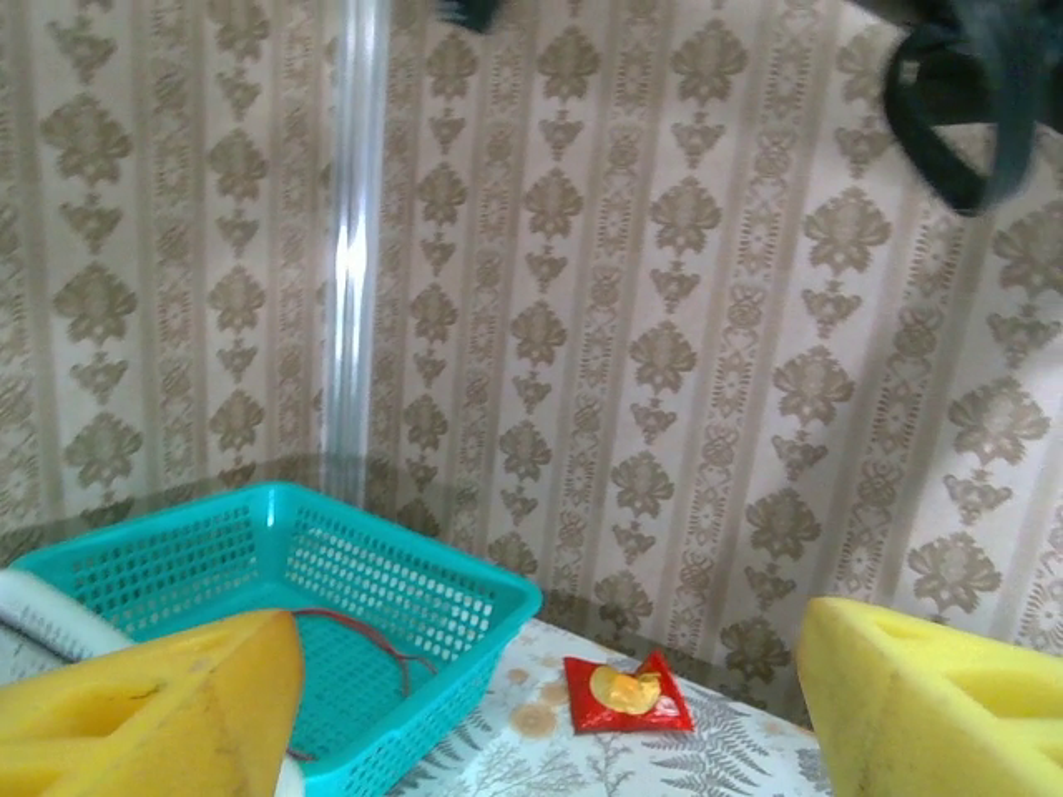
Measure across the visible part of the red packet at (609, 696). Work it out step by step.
Real size ≈ 9.5 cm
Opposite edges: (569, 699), (679, 691)
Apparent size = √((679 - 569)² + (699 - 691)²) = 110 px
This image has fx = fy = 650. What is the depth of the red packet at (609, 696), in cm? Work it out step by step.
Distance = focal length · real size / apparent size = 650 · 9.5 / 110 = 56.1 cm
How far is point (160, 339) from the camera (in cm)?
61.5
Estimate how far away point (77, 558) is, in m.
0.53
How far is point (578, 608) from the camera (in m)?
0.73
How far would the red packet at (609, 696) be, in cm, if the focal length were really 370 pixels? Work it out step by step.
Distance = focal length · real size / apparent size = 370 · 9.5 / 110 = 32.0 cm
